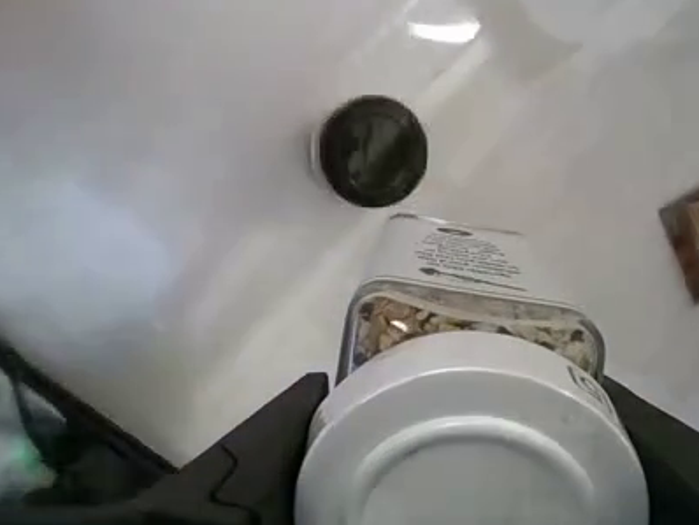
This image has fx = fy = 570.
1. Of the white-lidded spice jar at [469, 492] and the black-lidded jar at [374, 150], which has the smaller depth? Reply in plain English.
Comparing how far the white-lidded spice jar at [469, 492] and the black-lidded jar at [374, 150] are from the camera, the nearer is the white-lidded spice jar.
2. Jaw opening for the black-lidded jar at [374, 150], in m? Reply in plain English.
The real width of the black-lidded jar at [374, 150] is roughly 0.044 meters.
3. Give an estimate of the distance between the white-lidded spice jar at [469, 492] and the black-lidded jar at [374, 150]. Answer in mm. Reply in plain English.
The direct distance between the white-lidded spice jar at [469, 492] and the black-lidded jar at [374, 150] works out to 182 millimeters.
